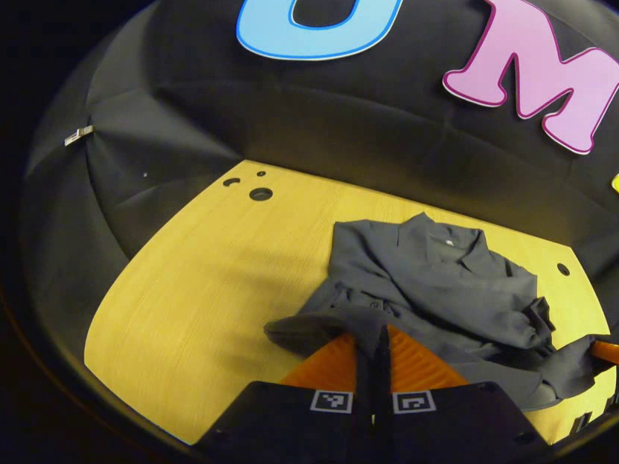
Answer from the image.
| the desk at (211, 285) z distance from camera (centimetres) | 36.7 |
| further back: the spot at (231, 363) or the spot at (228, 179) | spot at (228, 179) |
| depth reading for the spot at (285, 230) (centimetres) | 47.0 |
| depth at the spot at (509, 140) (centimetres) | 28.7 |
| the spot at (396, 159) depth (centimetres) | 44.7 |
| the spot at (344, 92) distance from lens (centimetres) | 35.1 |
